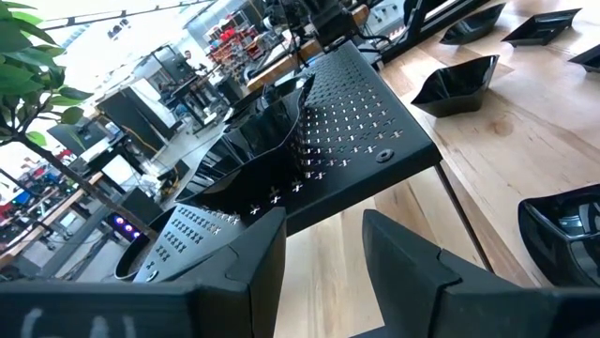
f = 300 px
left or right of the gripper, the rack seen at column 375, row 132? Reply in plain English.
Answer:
Aligning the TCP with the rack seen at column 375, row 132 requires a shift to the right.
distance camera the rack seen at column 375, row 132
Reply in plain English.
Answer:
The distance from the camera to the rack seen at column 375, row 132 comes out to 18.5 cm.
